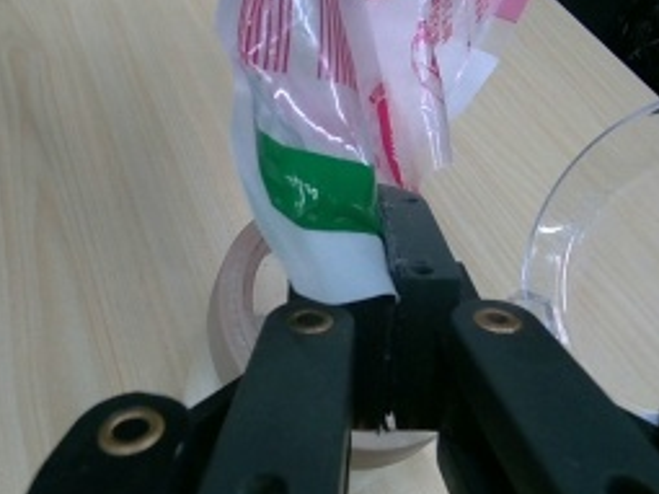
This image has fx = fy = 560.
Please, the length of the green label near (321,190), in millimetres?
20

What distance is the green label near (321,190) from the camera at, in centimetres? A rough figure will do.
9

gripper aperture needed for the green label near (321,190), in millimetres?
12

